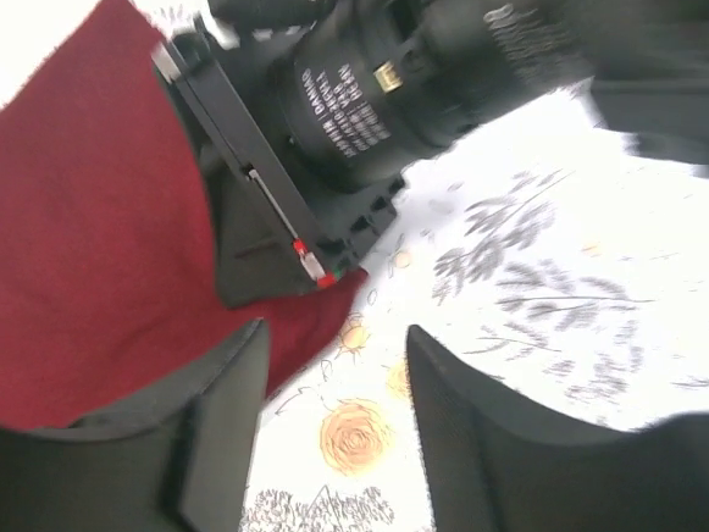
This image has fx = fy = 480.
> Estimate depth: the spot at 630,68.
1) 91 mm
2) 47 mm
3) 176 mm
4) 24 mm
1
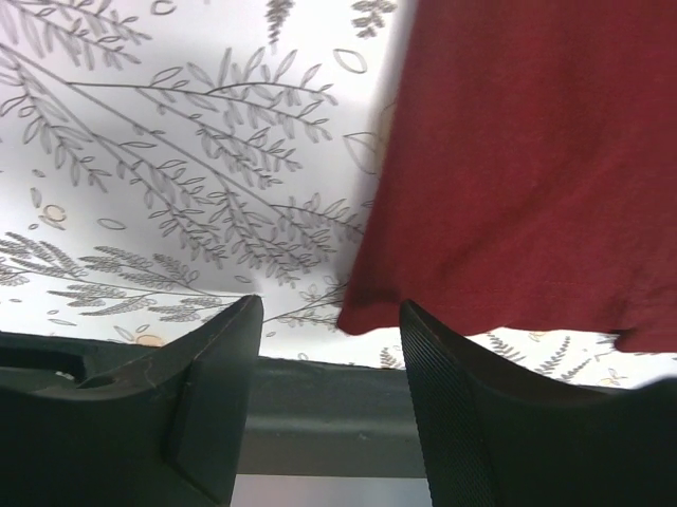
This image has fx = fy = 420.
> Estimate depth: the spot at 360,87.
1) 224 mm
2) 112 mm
2
